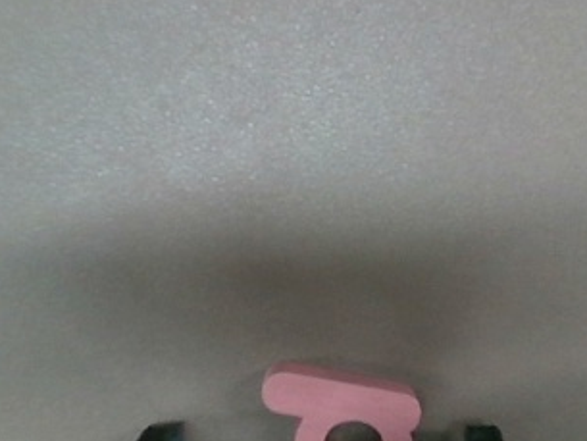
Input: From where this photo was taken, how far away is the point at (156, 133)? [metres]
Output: roughly 0.16 metres
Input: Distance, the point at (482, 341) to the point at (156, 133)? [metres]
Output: roughly 0.08 metres
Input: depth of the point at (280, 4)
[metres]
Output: roughly 0.15 metres
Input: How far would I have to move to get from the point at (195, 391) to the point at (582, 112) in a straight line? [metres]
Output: roughly 0.10 metres
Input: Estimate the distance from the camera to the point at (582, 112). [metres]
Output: roughly 0.15 metres
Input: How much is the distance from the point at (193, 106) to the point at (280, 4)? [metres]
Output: roughly 0.03 metres
